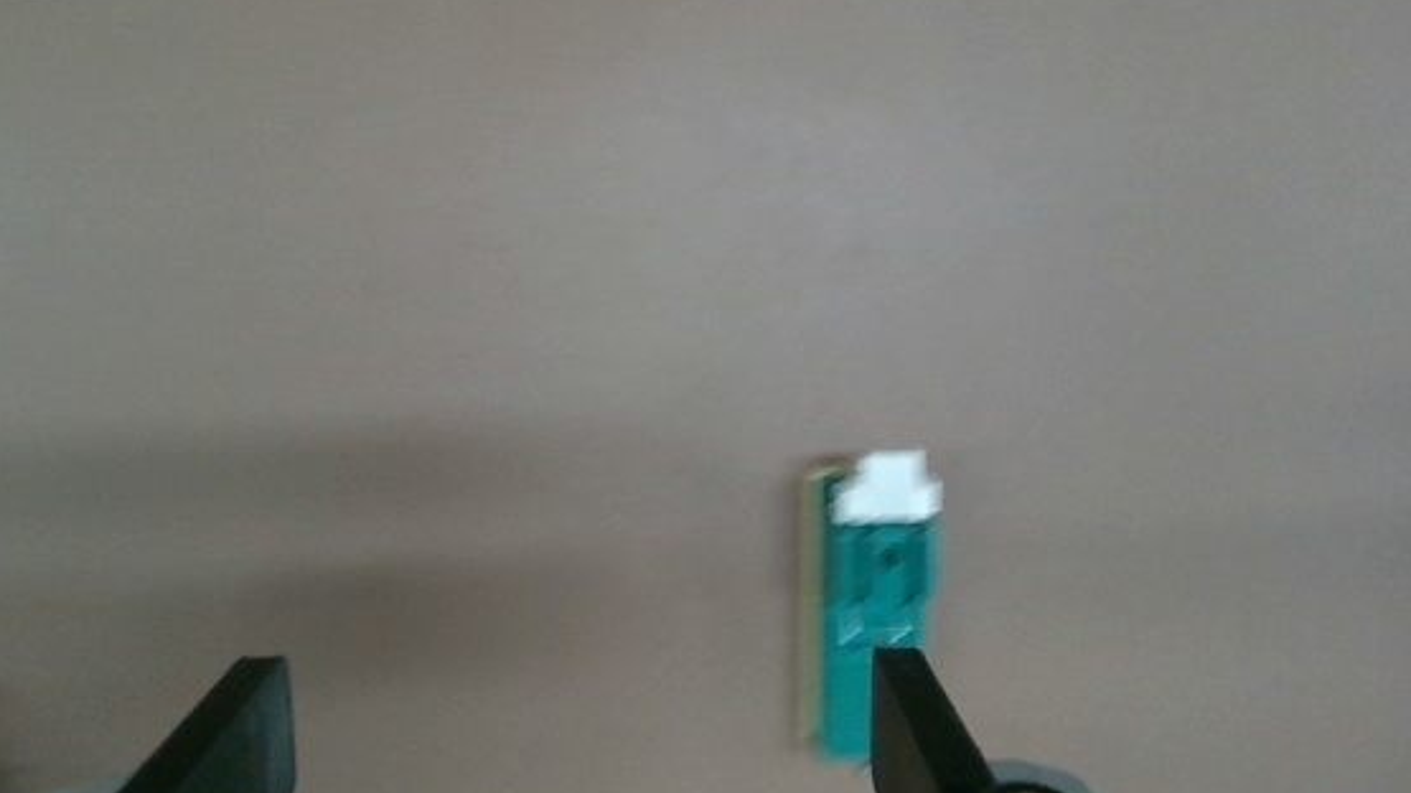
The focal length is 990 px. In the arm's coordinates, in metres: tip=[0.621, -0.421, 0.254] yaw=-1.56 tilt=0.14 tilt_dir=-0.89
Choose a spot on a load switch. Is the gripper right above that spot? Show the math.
Load switch: at (878, 608)
Spot straight below the gripper: (560, 447)
Error right in the image ~ 0.127 m
Error up in the image ~ -0.066 m
Image right, in the arm's axes = (cos(yaw), sin(yaw)) = (cos(-1.56), sin(-1.56)) = (0.011, -1.000)
Image up, in the arm's axes = (-sin(yaw), cos(yaw)) = (1.000, 0.011)
Move = error right * image right + error up * image up = 0.127 * (0.011, -1.000) + (-0.066) * (1.000, 0.011) = (-0.065, -0.128) m
Target = tip + move = (0.621, -0.421) + (-0.065, -0.128) = (0.556, -0.549) m
Length of the move = sqrt((-0.065)**2 + (-0.128)**2) = 0.144 m
Lined up (within 0.02 m)? 0.144 >= 0.02, so no
